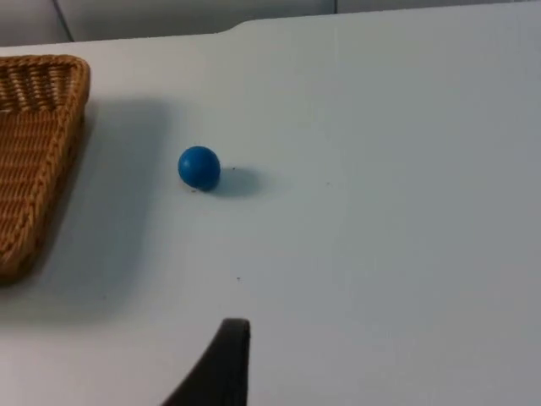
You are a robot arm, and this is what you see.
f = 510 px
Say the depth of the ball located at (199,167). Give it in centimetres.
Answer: I'd estimate 50.0 centimetres.
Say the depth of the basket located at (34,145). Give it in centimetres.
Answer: I'd estimate 56.7 centimetres.
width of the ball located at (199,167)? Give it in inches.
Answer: The ball located at (199,167): about 1.7 inches.
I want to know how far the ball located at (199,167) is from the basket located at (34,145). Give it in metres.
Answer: My estimate is 0.203 metres.
